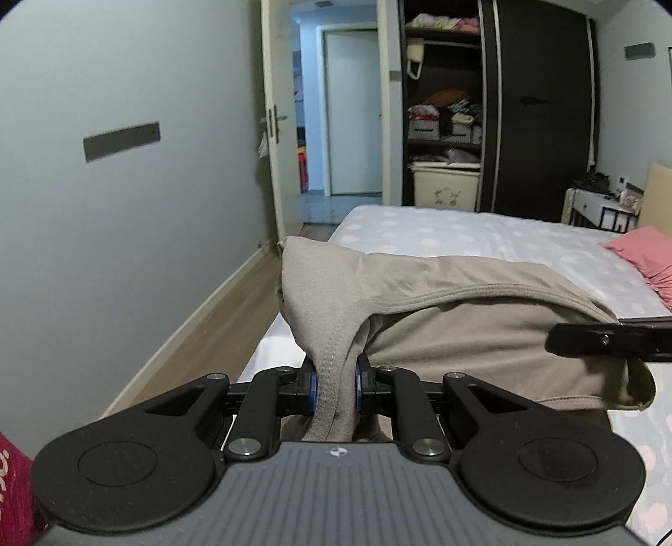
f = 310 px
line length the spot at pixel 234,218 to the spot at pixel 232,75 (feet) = 3
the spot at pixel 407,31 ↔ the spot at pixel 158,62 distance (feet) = 7
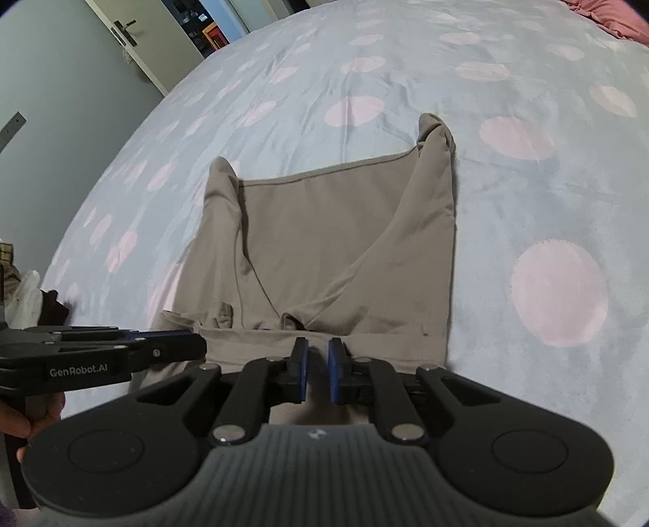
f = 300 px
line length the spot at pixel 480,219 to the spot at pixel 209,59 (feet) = 5
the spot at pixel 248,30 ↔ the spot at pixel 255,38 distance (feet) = 7
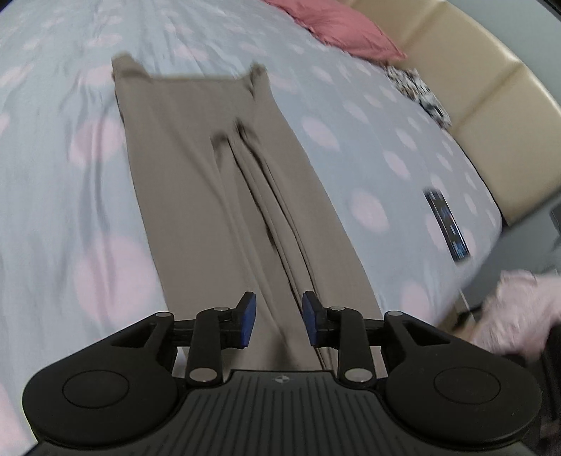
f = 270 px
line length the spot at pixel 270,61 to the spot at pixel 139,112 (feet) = 1
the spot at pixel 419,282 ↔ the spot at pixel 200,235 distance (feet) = 1
